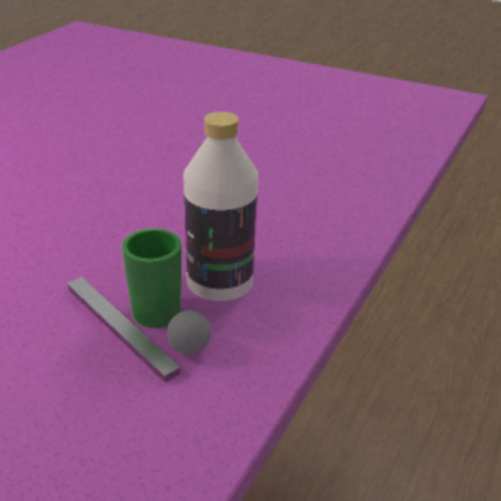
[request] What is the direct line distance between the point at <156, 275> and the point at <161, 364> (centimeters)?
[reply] 8 centimetres
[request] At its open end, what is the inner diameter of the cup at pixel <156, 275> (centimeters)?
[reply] 5 centimetres
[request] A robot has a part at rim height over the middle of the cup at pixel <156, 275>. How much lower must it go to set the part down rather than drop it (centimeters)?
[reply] 8 centimetres
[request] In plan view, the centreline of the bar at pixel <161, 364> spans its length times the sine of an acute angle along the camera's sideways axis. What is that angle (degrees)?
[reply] 43°
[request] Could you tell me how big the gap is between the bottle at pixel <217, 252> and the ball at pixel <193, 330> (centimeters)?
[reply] 5 centimetres
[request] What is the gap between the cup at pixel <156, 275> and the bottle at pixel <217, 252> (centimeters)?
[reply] 2 centimetres
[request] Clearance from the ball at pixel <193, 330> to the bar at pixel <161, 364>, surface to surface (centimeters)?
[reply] 1 centimetre
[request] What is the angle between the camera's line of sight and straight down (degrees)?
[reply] 55°
